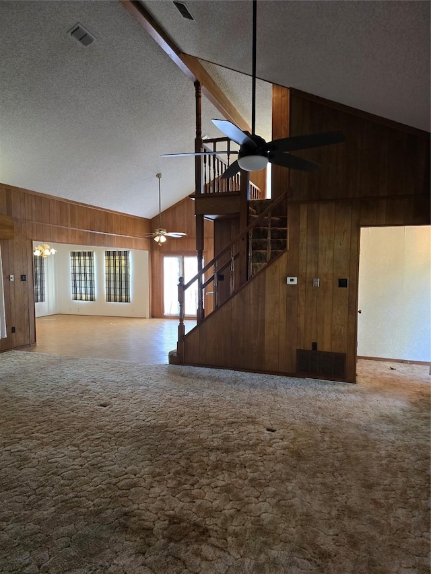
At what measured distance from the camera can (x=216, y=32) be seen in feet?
11.6

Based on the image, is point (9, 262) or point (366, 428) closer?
point (366, 428)

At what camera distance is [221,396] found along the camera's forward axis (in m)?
3.98

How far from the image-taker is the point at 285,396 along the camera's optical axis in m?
3.94

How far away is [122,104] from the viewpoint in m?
5.12

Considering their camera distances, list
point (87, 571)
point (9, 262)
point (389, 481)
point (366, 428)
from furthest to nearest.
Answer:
point (9, 262) → point (366, 428) → point (389, 481) → point (87, 571)

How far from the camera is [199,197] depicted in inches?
201

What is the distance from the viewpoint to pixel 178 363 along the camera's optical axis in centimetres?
527

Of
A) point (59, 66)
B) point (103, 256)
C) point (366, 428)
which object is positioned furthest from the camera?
point (103, 256)

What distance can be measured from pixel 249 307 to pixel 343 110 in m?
2.87

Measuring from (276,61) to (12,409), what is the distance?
4841 mm

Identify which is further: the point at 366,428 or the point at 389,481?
the point at 366,428

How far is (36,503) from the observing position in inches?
86.7

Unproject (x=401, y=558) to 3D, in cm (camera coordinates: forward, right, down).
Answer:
(177, 100, 146)

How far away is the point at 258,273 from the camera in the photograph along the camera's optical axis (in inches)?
186

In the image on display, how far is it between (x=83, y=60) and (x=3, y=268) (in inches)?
154

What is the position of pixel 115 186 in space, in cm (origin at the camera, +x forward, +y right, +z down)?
(759, -230, -231)

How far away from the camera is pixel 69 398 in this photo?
397cm

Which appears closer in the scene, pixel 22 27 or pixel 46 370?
pixel 22 27

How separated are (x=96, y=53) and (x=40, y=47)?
645mm

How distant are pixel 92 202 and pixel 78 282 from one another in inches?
189

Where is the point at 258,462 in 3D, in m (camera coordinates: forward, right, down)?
(2.62, 0.35, 1.40)

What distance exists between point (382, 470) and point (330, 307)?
2256 mm
